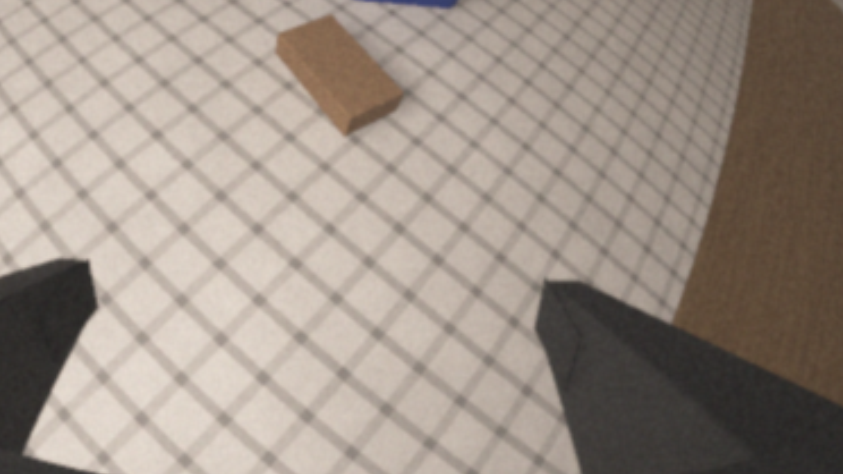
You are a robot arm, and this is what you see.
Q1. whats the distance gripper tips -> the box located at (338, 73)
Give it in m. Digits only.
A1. 0.265

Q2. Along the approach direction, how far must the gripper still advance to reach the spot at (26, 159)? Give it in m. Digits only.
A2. 0.190

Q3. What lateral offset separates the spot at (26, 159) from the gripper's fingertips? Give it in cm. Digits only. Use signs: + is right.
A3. -20.6

